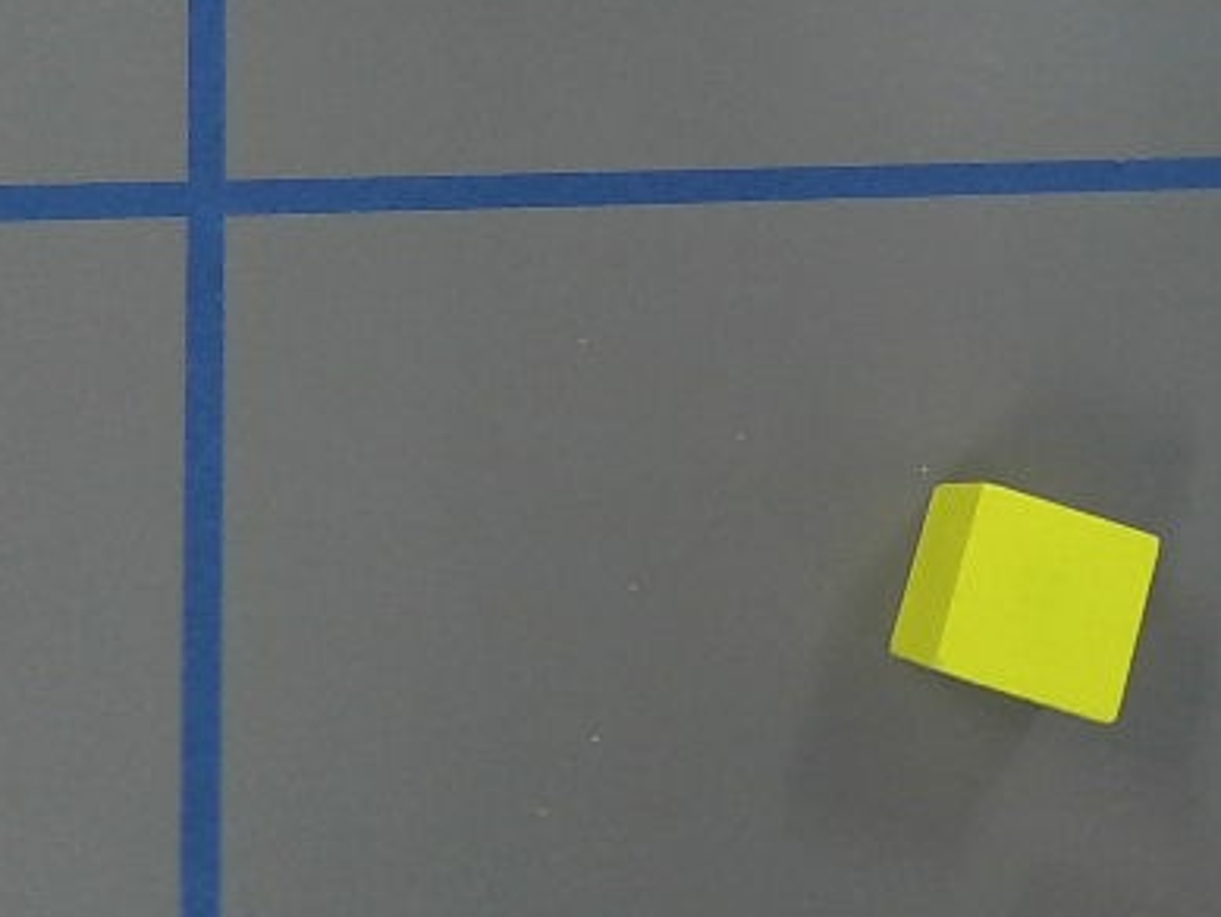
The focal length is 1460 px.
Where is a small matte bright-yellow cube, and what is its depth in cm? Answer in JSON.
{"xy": [1024, 595], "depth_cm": 38.0}
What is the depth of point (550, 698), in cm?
40.3
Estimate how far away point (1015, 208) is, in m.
0.45
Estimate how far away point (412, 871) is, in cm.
39.1
